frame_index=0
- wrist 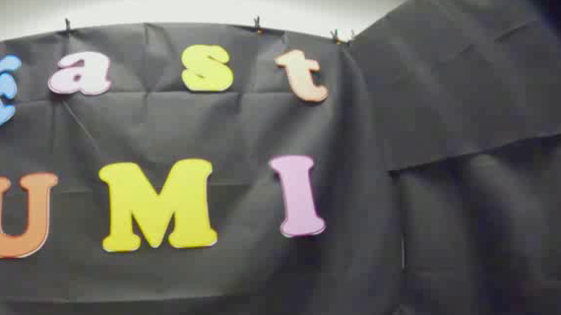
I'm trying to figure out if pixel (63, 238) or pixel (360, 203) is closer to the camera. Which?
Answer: Pixel (63, 238)
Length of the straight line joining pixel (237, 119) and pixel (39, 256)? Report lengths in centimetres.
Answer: ~84.7 cm
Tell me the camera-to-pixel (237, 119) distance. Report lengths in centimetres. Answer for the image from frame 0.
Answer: ~111.5 cm
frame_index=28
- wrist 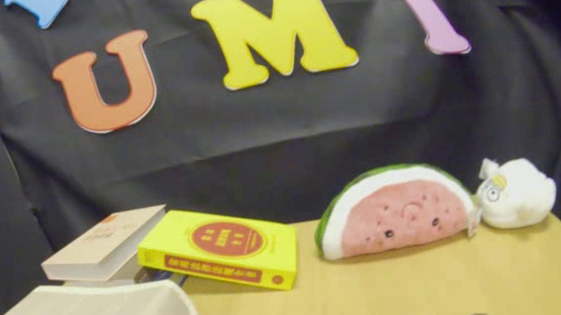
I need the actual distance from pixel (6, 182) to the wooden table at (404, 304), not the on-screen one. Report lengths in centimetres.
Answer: ~115.6 cm
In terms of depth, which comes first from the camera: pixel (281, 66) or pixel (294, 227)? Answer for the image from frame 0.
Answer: Pixel (294, 227)
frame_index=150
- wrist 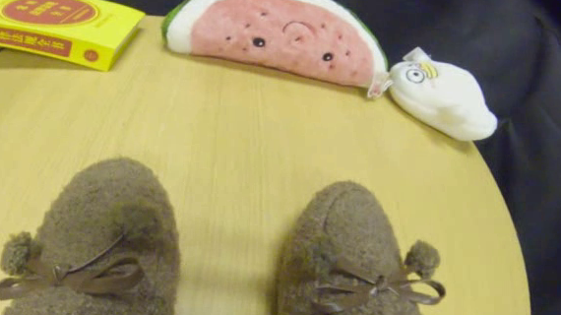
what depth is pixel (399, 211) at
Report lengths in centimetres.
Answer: ~30.1 cm
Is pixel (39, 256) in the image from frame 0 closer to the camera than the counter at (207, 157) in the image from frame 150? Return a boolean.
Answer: False
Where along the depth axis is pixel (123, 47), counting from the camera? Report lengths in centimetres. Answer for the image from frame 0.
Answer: ~109.3 cm
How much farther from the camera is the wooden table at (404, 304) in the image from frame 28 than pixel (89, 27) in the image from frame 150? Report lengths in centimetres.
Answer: 5.7 cm
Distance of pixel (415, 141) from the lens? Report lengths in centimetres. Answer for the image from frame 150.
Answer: ~43.0 cm
